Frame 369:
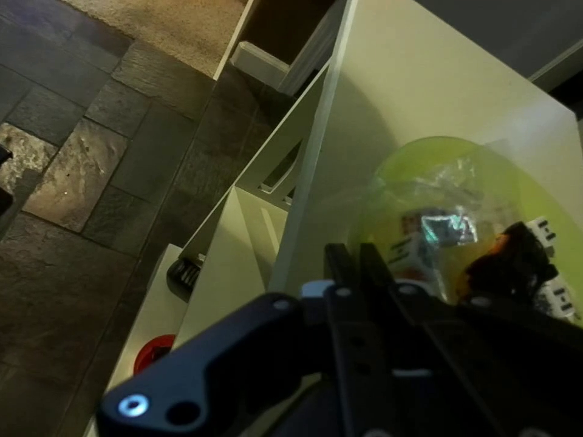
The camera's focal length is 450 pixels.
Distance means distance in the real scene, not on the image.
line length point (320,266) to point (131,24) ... 152.5 cm
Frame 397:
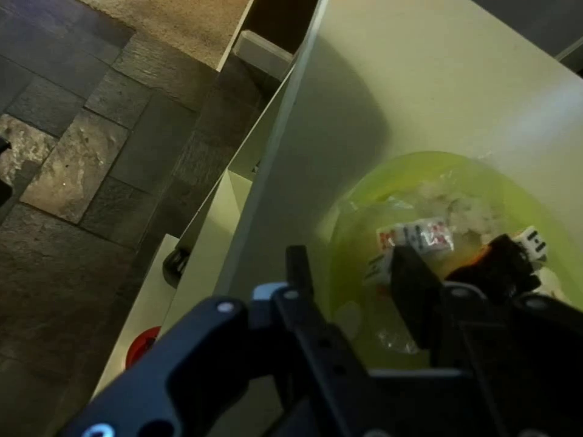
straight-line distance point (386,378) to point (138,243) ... 101.8 cm
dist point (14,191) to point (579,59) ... 172.4 cm
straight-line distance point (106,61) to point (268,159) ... 134.1 cm
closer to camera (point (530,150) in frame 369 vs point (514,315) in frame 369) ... Point (514,315) in frame 369
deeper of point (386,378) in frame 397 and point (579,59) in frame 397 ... Point (579,59) in frame 397
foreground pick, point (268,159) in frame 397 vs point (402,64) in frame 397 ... Point (268,159) in frame 397
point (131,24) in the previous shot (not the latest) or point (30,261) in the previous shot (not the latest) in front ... Point (30,261) in the previous shot (not the latest)
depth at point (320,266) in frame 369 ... 23.0 cm
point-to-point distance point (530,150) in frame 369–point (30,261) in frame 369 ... 96.5 cm
